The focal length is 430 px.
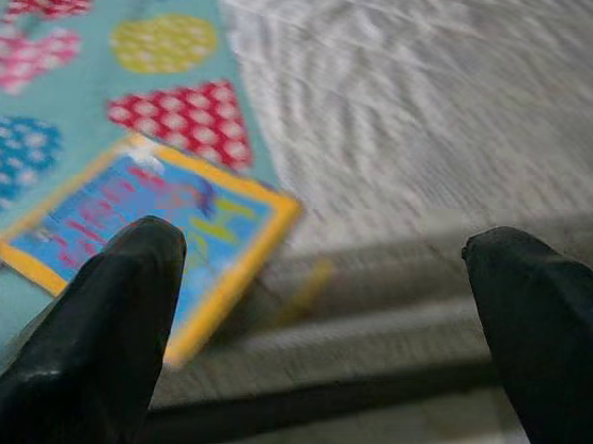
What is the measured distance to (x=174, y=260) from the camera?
3.69 inches

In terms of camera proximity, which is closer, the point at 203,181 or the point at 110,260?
the point at 110,260

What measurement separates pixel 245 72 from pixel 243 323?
0.977 ft

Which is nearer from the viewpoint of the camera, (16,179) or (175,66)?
(16,179)

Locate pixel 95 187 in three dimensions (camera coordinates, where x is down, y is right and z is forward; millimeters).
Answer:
(-30, -172, 371)

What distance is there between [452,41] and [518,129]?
0.557 ft

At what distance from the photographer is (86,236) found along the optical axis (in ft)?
1.105

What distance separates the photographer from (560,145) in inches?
16.15

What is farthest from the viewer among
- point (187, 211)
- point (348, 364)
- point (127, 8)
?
point (127, 8)

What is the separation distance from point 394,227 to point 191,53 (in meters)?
0.330

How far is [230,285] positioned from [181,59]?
1.066 feet

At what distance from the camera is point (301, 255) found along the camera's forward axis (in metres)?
0.332

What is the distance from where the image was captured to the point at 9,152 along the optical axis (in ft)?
1.347

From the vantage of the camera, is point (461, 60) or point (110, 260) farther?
point (461, 60)

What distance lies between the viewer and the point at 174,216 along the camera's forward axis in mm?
348

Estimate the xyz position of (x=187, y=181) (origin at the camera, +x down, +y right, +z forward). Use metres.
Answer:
(-0.034, -0.093, 0.372)

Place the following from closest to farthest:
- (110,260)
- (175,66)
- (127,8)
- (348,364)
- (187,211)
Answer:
1. (110,260)
2. (187,211)
3. (348,364)
4. (175,66)
5. (127,8)

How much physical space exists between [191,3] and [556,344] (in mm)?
639

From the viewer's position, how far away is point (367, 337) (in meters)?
0.377

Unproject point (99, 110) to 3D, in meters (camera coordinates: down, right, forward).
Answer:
(-0.116, -0.204, 0.448)

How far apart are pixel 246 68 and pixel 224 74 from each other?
0.027 m

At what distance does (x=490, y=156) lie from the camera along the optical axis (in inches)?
15.89

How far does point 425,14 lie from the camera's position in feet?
1.878
